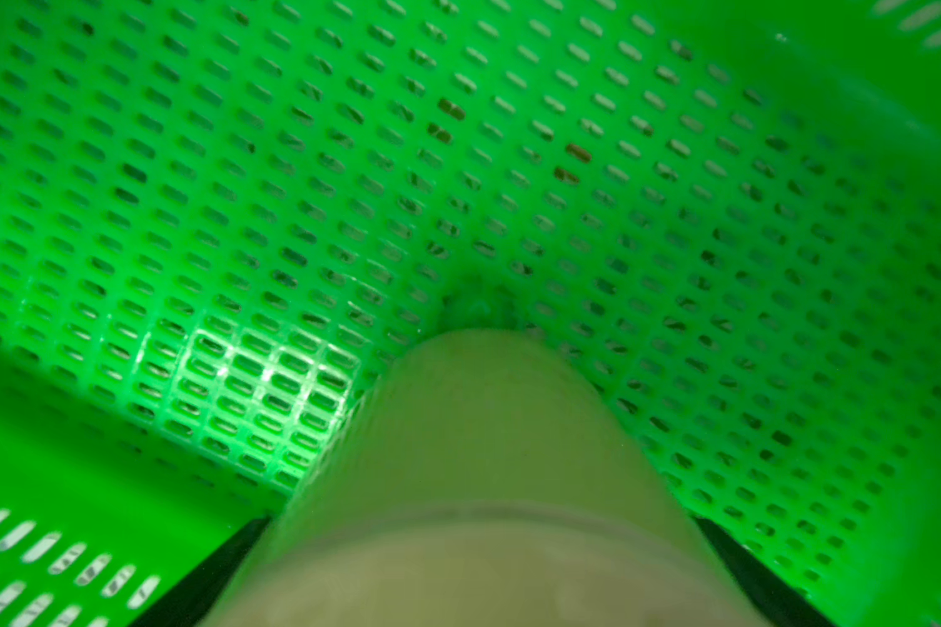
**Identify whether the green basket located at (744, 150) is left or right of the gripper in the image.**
From the hand's current position, the green basket located at (744, 150) is to the right.

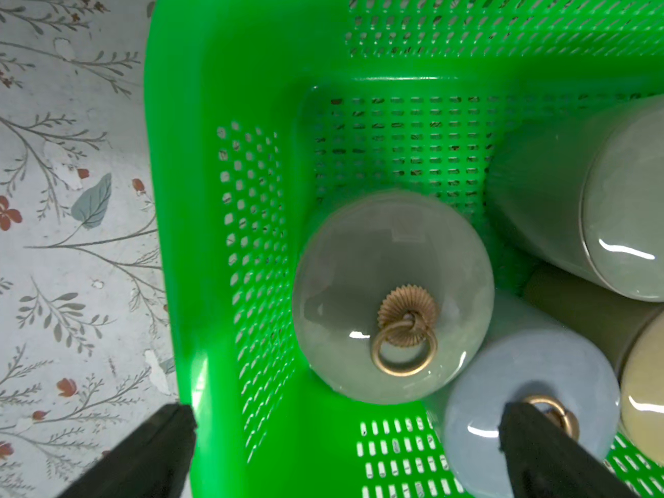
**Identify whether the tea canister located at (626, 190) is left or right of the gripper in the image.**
From the hand's current position, the tea canister located at (626, 190) is to the right.

